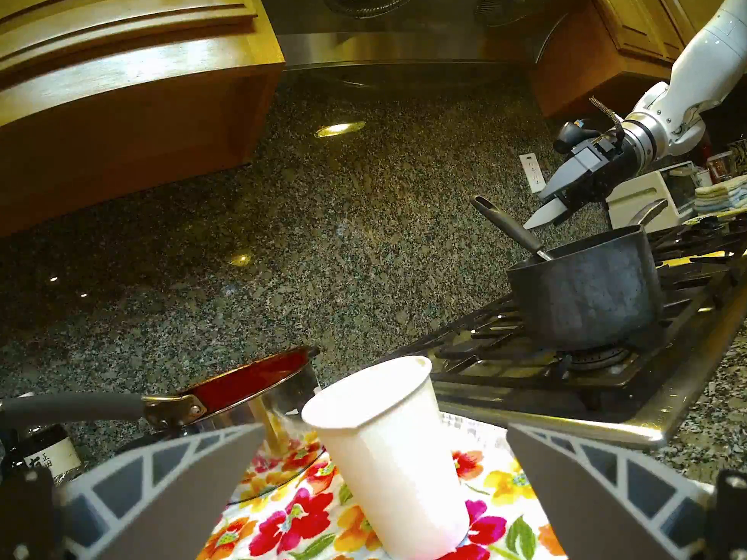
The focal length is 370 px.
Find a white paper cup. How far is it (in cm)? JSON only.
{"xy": [376, 421], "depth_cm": 18.3}
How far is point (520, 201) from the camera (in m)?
0.988
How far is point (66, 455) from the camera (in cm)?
42.9
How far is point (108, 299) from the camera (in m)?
0.548
